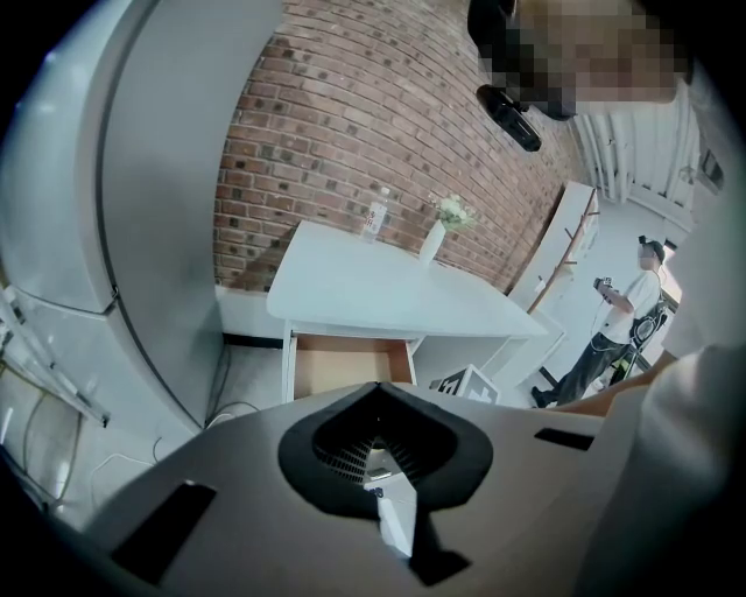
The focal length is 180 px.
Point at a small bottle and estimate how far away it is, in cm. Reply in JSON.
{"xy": [377, 212], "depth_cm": 62.3}
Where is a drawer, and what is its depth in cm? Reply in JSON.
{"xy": [322, 364], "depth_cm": 42.1}
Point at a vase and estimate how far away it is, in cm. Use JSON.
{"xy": [436, 234], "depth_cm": 73.2}
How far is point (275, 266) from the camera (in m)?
0.741
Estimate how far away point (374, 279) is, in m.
0.416
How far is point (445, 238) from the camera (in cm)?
94.0
